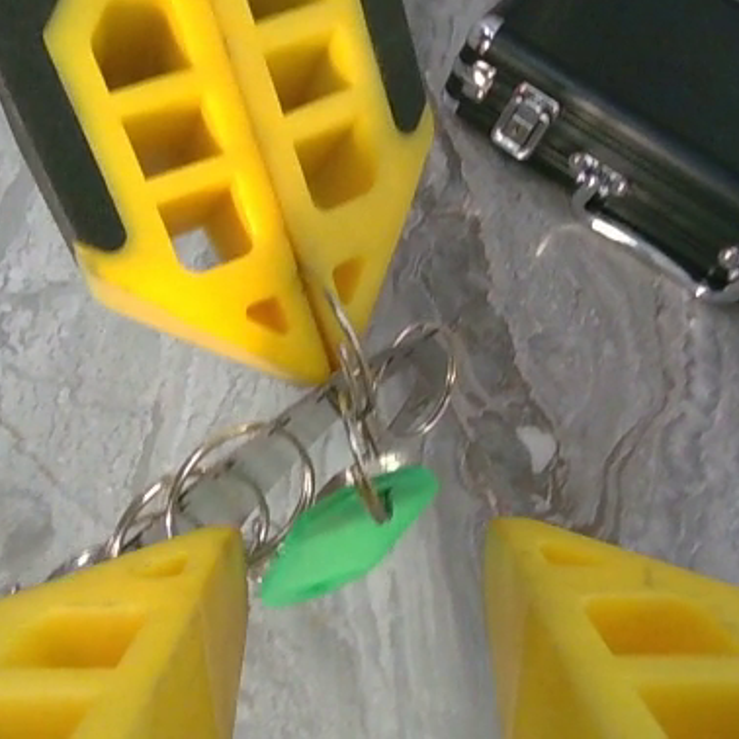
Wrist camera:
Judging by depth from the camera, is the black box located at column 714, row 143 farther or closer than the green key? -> farther
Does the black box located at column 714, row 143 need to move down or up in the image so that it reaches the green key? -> down
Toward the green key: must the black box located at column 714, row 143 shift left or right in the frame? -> left
